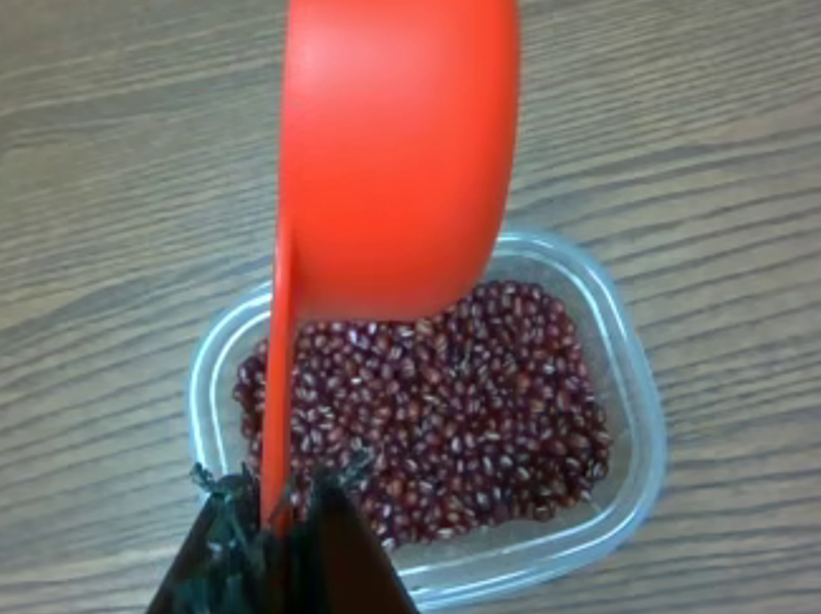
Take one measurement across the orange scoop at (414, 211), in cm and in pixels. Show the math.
True span ≈ 2.6 cm
Edge pixels: (278, 203), (500, 216)
Apparent span = √((500 − 278)² + (216 − 203)²) = 222 px
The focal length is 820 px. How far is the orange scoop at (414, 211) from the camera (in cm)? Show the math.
Distance from the camera = focal length × true span ÷ apparent span = 820 × 2.6 ÷ 222 = 9.6 cm
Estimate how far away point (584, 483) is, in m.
0.294
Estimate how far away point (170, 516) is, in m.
0.358
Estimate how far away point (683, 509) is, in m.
0.323
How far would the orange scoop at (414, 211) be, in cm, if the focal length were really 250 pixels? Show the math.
Distance from the camera = focal length × true span ÷ apparent span = 250 × 2.6 ÷ 222 = 2.9 cm
